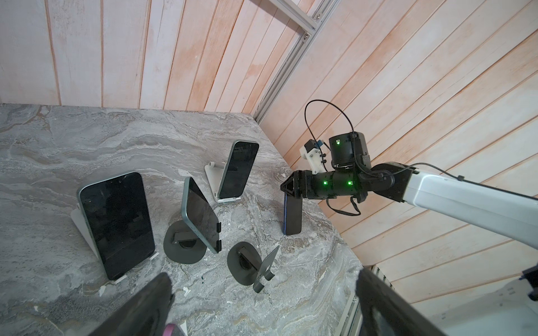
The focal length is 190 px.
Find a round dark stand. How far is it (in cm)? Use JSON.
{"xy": [185, 249], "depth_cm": 36.5}
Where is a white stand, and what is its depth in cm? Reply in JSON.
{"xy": [213, 169], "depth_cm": 51.5}
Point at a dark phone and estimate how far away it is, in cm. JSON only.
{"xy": [292, 226], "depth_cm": 54.1}
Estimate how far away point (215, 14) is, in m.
0.46
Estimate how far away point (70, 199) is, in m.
0.32
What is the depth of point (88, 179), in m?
0.35
